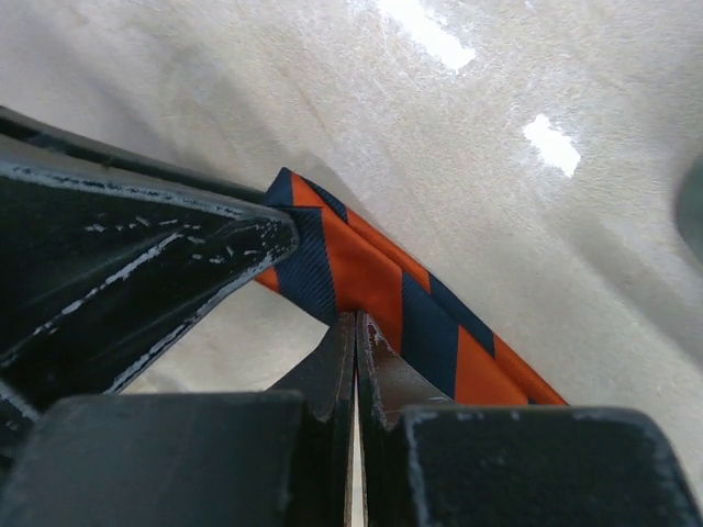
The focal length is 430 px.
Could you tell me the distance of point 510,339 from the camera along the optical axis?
14.5 centimetres

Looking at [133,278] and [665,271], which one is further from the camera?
[665,271]

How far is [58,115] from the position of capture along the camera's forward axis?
16.7cm

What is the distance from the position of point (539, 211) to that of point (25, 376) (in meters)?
0.140

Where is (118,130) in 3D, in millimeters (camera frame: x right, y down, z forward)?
(-92, -53, 163)

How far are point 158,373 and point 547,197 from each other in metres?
0.168

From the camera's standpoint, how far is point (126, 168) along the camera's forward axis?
11.5 centimetres

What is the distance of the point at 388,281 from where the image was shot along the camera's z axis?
143mm

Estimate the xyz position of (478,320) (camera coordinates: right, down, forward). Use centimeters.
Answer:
(4.0, 1.7, 14.5)

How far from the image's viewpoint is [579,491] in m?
0.030

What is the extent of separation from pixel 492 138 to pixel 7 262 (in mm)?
127

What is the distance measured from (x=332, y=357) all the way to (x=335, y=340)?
13 millimetres

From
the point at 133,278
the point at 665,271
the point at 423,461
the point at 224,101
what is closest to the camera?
the point at 423,461

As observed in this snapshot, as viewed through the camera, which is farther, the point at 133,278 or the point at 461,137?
the point at 461,137

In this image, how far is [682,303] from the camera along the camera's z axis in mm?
130

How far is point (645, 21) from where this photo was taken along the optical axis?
116 mm

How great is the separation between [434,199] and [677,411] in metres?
0.104

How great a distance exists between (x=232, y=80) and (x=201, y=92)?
0.013 meters

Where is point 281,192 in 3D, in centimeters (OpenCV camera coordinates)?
(-2.5, -2.5, 13.9)

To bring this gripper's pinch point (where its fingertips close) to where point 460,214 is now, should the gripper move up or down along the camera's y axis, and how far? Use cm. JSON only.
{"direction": "up", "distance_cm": 3.6}

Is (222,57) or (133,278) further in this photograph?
(222,57)

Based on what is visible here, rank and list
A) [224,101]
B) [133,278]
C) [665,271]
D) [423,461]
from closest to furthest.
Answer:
[423,461]
[133,278]
[665,271]
[224,101]

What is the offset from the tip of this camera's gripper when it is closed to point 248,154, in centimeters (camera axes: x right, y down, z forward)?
(-3.8, -5.9, 0.3)

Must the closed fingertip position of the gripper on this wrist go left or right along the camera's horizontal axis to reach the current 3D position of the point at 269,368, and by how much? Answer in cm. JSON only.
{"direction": "left", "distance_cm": 3.4}

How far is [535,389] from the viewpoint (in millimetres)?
143

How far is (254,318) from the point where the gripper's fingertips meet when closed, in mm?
44

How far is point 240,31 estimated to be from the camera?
143 mm
